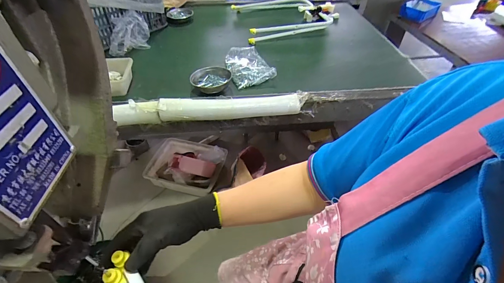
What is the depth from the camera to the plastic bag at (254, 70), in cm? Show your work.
Edges: (236, 47), (255, 85)
True size across the view ≈ 18.2 cm
Size in the image = √((255 − 236)² + (85 − 47)²) = 42 px
Focal length ≈ 250 px
Distance from the camera = focal length × true size ÷ size in the image = 250 × 18.2 ÷ 42 = 108.3 cm
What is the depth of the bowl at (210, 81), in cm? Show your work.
Edges: (189, 80), (231, 78)
True size across the view ≈ 16.0 cm
Size in the image = √((231 − 189)² + (80 − 78)²) = 42 px
Distance from the camera = focal length × true size ÷ size in the image = 250 × 16.0 ÷ 42 = 95.2 cm
